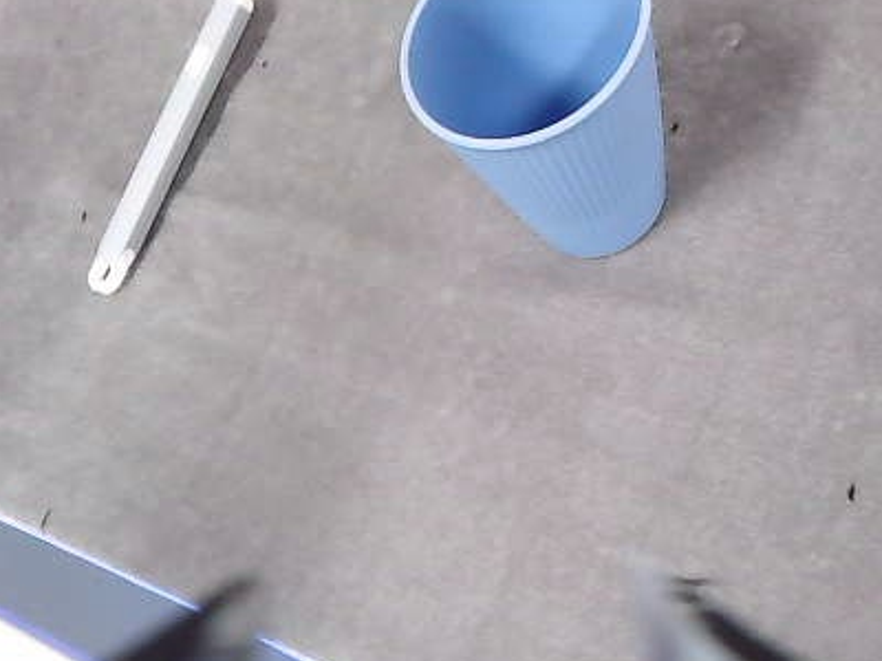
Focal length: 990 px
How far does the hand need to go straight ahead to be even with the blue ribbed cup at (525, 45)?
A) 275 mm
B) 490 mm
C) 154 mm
A
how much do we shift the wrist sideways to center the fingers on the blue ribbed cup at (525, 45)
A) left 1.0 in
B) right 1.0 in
B
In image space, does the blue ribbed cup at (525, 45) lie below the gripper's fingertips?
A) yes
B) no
B
